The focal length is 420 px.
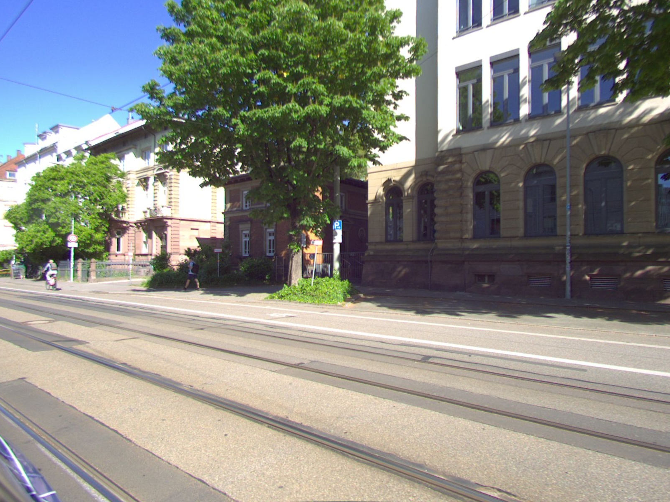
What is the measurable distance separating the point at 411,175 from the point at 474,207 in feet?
12.9

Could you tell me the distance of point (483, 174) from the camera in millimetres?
18644

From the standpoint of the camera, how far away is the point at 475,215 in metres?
18.8

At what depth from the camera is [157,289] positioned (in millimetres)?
23905

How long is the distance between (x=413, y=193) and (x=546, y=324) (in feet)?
39.6

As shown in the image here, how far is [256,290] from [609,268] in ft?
52.4

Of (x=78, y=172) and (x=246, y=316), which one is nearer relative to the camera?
(x=246, y=316)

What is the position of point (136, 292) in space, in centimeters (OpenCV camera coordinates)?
(-1046, 214, 2231)

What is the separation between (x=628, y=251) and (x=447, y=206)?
7.19m

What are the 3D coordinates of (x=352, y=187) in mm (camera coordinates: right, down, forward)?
(1353, -4672, 31318)

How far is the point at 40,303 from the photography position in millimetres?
15366

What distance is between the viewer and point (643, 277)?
14.4m

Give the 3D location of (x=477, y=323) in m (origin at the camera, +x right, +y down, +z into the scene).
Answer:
(3.61, 1.80, 10.49)

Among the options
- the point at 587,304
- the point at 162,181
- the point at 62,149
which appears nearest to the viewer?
the point at 587,304

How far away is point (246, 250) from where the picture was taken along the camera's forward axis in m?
30.1

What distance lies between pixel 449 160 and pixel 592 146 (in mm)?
5684

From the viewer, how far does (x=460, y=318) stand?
38.5 ft

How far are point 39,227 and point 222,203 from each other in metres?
14.0

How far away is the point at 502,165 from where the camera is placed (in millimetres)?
17776

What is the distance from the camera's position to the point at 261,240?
1135 inches

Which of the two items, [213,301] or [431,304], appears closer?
[431,304]

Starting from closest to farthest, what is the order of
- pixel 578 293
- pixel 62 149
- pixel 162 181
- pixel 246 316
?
pixel 246 316, pixel 578 293, pixel 162 181, pixel 62 149

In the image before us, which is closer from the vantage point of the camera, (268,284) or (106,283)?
(268,284)
